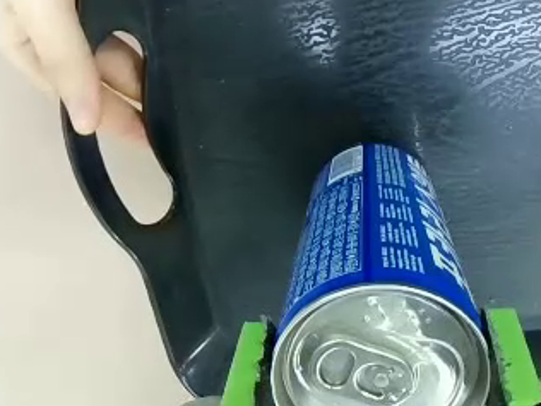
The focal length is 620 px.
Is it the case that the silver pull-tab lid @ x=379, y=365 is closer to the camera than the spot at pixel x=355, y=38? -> Yes
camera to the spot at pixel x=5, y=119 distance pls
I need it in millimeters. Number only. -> 491
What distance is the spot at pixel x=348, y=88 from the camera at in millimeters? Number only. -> 265
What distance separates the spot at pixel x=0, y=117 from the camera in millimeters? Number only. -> 491
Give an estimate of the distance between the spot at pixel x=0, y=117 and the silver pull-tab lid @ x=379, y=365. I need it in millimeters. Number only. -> 453
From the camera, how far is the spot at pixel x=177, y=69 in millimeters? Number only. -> 272
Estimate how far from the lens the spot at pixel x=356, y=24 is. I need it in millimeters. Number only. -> 252
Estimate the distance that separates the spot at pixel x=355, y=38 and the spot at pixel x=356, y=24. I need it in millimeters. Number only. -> 6
